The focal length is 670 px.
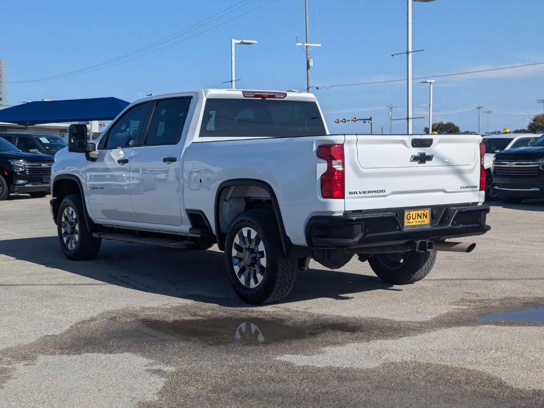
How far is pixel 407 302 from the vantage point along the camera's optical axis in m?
6.43

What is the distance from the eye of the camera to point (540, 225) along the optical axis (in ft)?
41.0

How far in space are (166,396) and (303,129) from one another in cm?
458

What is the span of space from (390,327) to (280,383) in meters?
1.59

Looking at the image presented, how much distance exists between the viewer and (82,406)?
12.6ft

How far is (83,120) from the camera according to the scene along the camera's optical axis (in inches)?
1388

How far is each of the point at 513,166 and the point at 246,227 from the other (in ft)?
39.5

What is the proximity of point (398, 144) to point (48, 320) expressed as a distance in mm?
3394

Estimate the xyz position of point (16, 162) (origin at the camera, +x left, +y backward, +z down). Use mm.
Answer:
(7409, -19375, -1216)

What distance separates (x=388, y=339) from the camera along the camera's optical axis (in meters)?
5.12

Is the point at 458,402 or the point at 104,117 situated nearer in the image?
the point at 458,402

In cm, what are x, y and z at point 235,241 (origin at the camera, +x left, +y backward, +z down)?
(35, -641, 36)

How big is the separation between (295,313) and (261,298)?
363 millimetres

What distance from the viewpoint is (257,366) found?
14.8 feet

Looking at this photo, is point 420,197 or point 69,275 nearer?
point 420,197

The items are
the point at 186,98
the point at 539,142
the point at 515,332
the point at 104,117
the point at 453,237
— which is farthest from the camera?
the point at 104,117

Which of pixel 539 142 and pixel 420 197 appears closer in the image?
pixel 420 197

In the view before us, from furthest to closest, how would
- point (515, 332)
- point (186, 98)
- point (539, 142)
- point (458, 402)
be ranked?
1. point (539, 142)
2. point (186, 98)
3. point (515, 332)
4. point (458, 402)

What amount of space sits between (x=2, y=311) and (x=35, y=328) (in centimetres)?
80

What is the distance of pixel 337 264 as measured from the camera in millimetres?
6195

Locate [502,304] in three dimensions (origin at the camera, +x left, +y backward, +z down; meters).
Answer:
(-2.15, -6.23, 0.94)

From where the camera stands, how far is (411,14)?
31.3 m

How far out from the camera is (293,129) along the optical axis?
787 cm
